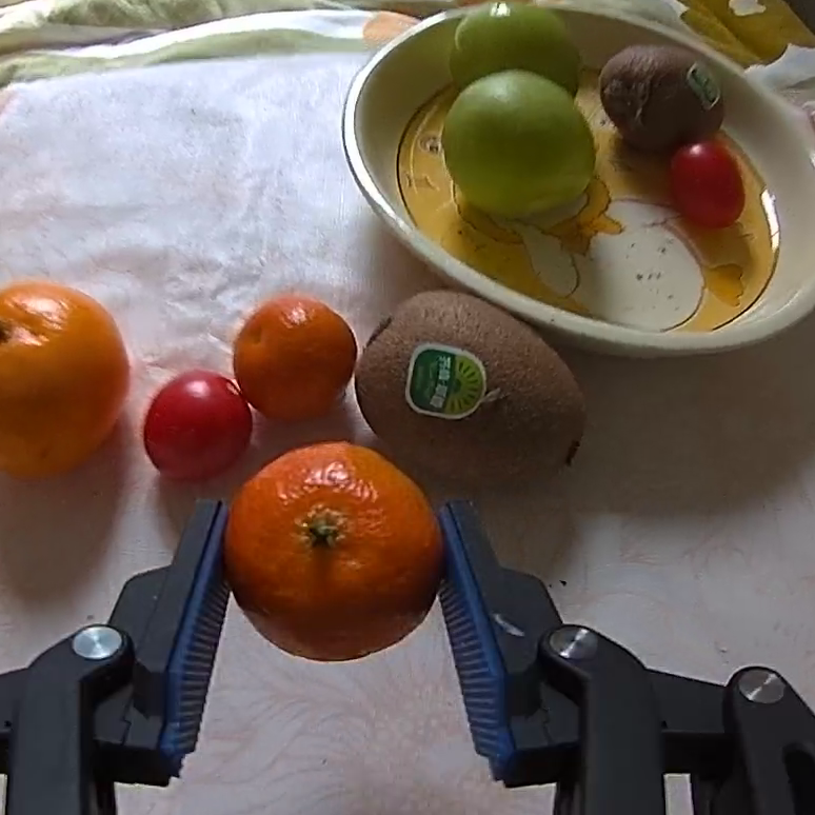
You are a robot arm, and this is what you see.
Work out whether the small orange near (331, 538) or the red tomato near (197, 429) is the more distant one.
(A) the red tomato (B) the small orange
(A)
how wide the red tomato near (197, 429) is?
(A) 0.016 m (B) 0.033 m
(B)
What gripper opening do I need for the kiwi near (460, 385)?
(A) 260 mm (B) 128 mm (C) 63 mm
(C)
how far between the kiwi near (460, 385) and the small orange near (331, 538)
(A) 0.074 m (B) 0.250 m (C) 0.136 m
(A)
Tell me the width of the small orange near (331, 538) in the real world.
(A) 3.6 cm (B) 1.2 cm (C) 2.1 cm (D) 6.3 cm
(A)
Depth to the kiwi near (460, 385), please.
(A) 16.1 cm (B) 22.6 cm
(A)
